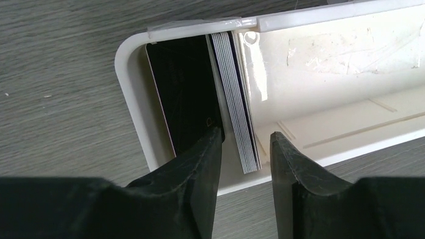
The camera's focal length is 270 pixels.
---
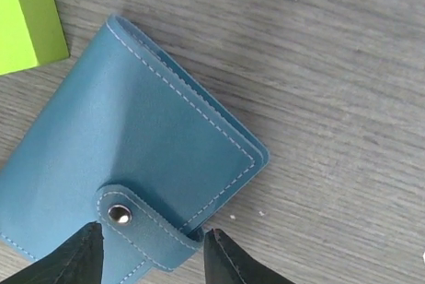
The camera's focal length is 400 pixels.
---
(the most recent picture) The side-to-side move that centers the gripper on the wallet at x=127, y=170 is 0.009 m to the left.
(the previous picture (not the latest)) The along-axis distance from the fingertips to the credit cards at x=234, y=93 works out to 0.015 m.
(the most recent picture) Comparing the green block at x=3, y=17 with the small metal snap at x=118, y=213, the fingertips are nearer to the small metal snap.
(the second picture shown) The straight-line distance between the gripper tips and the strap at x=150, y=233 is 0.007 m.
